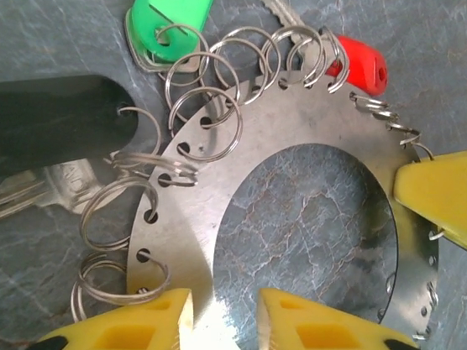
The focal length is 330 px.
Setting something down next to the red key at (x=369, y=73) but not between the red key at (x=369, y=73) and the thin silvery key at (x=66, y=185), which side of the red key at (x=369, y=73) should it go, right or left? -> right
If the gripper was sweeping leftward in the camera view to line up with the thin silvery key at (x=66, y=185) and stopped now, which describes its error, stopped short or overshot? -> stopped short
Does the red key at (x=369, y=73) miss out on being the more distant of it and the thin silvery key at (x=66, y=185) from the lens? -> no
